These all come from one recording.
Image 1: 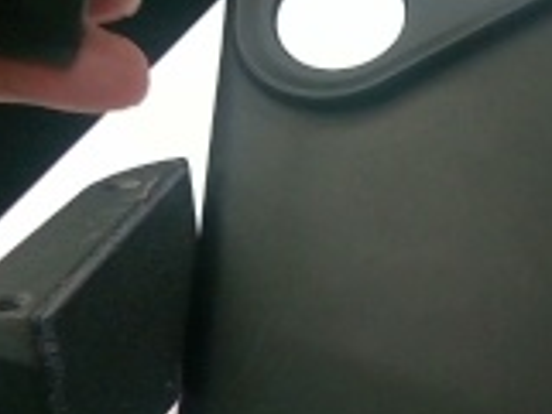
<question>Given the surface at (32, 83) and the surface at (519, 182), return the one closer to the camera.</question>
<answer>the surface at (519, 182)</answer>
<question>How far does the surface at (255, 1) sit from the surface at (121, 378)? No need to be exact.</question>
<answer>0.05 m</answer>
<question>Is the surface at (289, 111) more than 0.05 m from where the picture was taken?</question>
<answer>yes</answer>
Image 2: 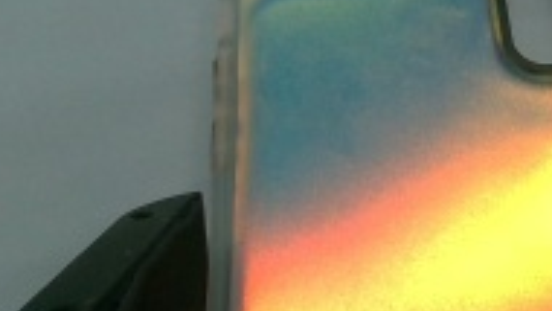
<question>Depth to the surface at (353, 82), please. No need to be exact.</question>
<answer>0.10 m</answer>
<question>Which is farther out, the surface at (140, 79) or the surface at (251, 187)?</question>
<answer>the surface at (140, 79)</answer>
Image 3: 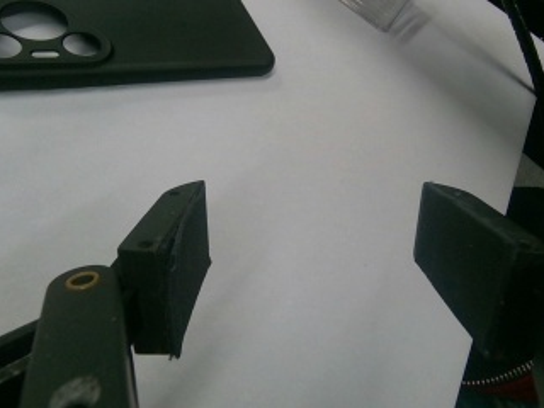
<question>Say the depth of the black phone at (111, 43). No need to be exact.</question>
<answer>0.20 m</answer>
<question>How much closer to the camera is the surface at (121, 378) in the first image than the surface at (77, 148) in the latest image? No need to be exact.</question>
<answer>0.09 m</answer>
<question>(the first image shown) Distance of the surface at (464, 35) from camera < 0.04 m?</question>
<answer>no</answer>
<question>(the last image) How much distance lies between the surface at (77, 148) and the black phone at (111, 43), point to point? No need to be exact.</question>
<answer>0.07 m</answer>
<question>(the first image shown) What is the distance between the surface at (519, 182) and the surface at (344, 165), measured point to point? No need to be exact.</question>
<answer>0.02 m</answer>
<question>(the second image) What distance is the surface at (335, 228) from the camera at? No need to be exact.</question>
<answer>0.09 m</answer>
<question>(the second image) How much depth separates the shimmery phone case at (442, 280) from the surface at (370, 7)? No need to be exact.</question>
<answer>0.03 m</answer>
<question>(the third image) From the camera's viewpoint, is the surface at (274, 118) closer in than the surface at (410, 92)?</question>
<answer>yes</answer>
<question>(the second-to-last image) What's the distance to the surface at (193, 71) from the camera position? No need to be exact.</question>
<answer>0.12 m</answer>
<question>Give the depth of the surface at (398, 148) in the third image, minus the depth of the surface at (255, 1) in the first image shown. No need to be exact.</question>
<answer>0.15 m</answer>
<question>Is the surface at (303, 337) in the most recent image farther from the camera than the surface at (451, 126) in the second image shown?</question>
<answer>yes</answer>
